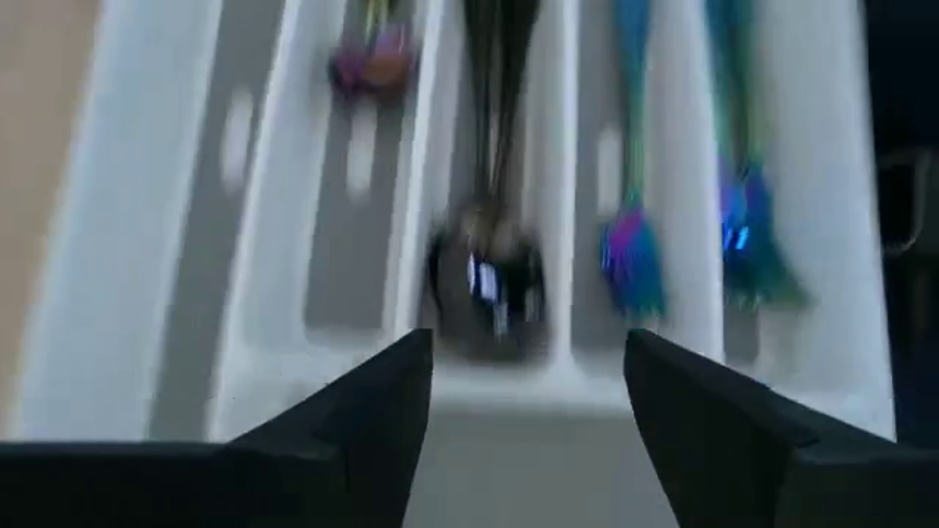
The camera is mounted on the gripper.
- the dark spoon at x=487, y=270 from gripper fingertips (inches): 3.3
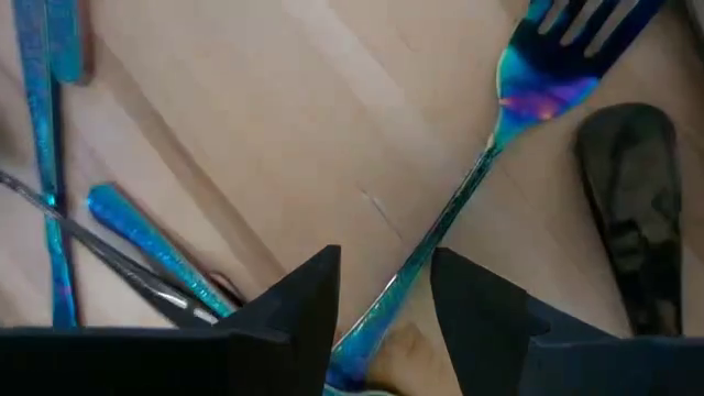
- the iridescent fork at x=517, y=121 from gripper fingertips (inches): 2.1
